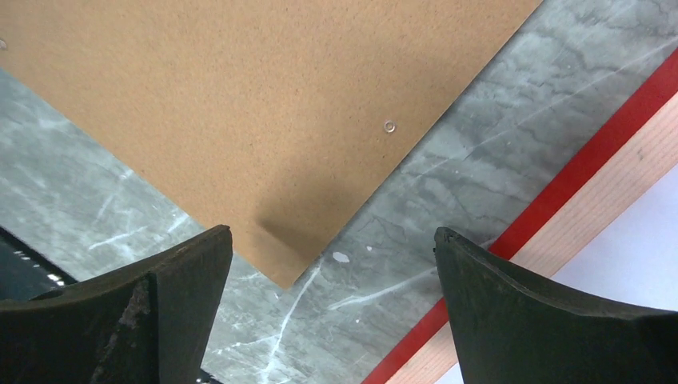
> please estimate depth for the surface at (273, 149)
Close to 15.7 centimeters.
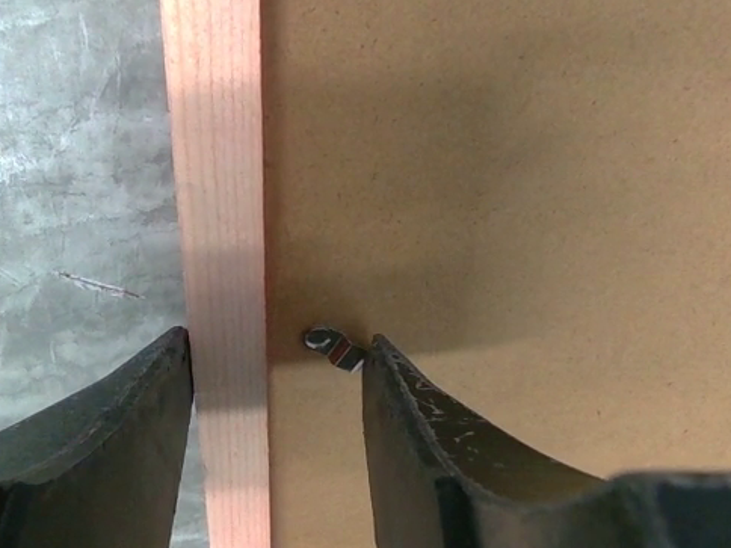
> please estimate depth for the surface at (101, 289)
Close to 14.5 centimeters.
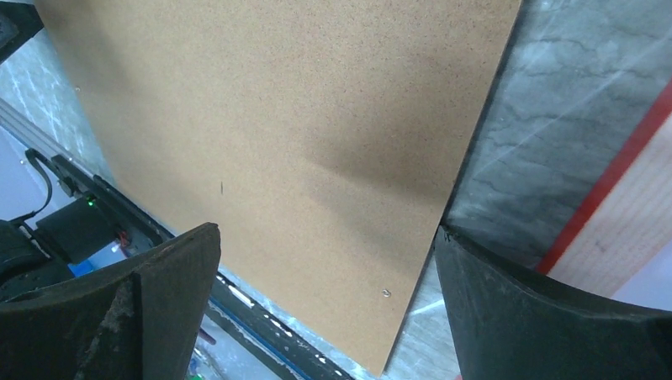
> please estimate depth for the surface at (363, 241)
Close to 18.2 centimeters.
